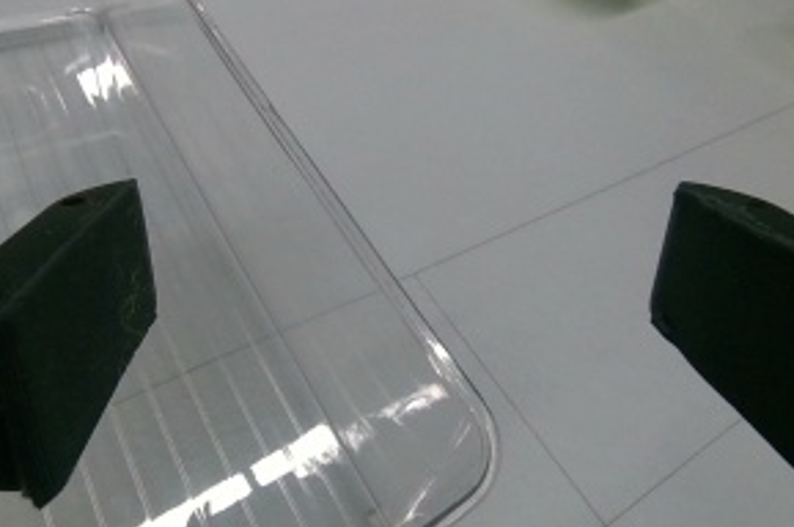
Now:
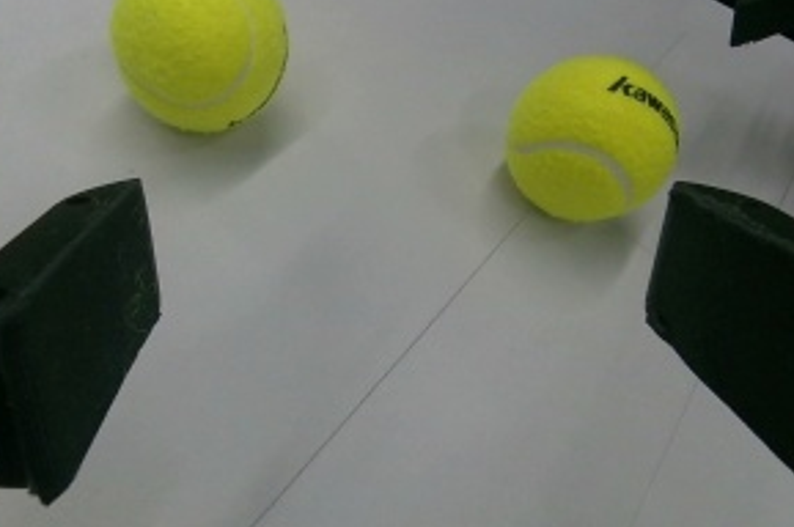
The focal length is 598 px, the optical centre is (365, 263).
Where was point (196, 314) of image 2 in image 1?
[587, 70]
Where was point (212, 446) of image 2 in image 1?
[602, 132]
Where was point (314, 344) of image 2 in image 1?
[669, 106]
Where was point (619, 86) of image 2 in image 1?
out of view
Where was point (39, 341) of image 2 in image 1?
on the gripper
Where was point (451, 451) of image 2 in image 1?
[774, 186]
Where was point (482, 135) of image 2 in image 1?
out of view
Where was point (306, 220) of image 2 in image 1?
[661, 45]
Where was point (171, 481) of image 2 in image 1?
[577, 139]
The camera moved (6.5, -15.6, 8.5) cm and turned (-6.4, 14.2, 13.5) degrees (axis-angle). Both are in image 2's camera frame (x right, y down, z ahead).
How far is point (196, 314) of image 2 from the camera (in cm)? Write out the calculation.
In image 1: (587, 70)
Lens distortion: small
With the camera's turn undone = (587, 70) rotated by (6.4, -14.2, -13.5) degrees = (379, -25)
Parallax in y = -25 − 314 = -339 px
Pixels from centre = -25 − 263 = -288 px
Depth = (focal length × move down − pixels from centre × move ahead) ÷ parallax = (598 × (-15.6) − (-288) × 8.5) ÷ (-339) = (-9328.8 − (-2448)) ÷ (-339) = -6880.8 ÷ (-339) = 20.3 cm
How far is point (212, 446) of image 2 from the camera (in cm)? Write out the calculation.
In image 1: (602, 132)
Lens distortion: small
With the camera's turn undone = (602, 132) rotated by (6.4, -14.2, -13.5) degrees = (406, 36)
Parallax in y = 36 − 446 = -410 px
Pixels from centre = 36 − 263 = -227 px
Depth = (focal length × move down − pixels from centre × move ahead) ÷ parallax = (598 × (-15.6) − (-227) × 8.5) ÷ (-410) = (-9328.8 − (-1929.5)) ÷ (-410) = -7399.3 ÷ (-410) = 18.0 cm
